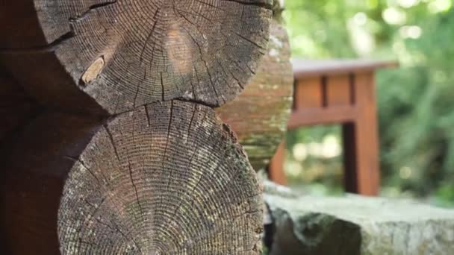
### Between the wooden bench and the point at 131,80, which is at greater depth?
wooden bench

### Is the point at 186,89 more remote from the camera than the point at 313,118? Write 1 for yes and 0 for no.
0

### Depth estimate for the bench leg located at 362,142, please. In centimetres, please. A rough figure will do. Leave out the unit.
376

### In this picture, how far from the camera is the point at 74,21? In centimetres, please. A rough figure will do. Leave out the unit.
210

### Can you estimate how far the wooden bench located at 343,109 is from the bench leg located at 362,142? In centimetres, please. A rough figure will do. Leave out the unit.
14

